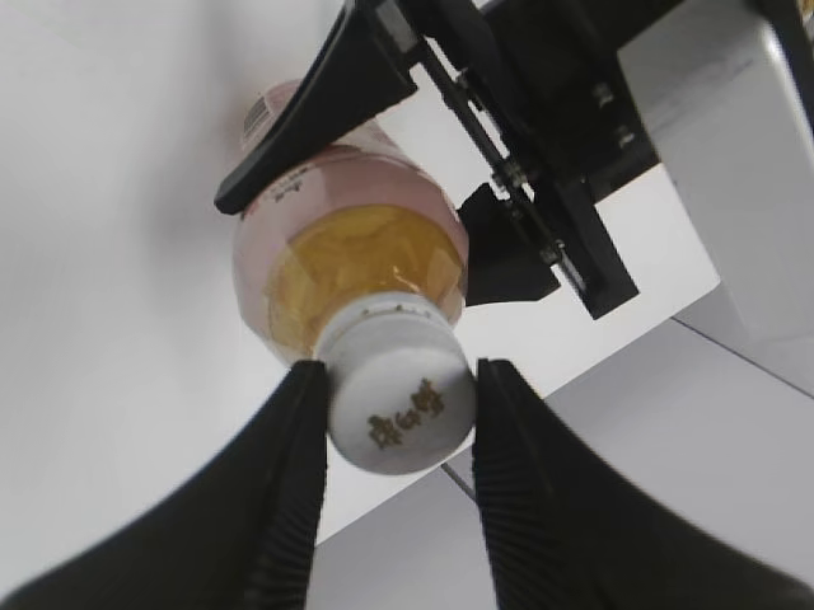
Q1. Is a gripper opening of 0.41 inches too small to fit around the white round cap at <402, 403>?
A1. Yes.

Q2. Where is the white round cap at <402, 403> vertically in the frame compared to the bottle, up or down?
A2. down

